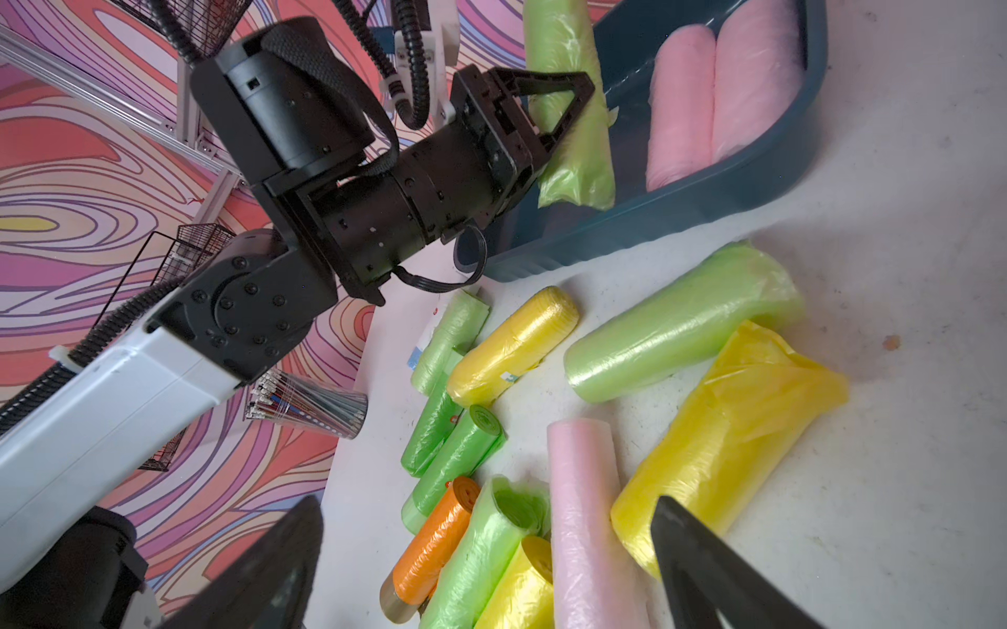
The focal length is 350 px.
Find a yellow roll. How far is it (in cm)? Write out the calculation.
Position in the image: (763, 389)
Edge pixels: (624, 545), (800, 355)
Size in pixels = √((800 − 624)² + (545 − 355)²) = 259 px
Physical size ≈ 13.7 cm
Depth = focal length × physical size ÷ size in pixels = 350 × 13.7 ÷ 259 = 18.5 cm
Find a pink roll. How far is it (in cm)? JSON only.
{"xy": [596, 573], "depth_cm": 21.9}
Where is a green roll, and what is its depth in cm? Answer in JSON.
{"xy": [676, 328], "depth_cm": 23.3}
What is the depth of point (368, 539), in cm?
50.9
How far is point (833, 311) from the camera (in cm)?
20.4
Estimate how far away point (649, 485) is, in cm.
21.1
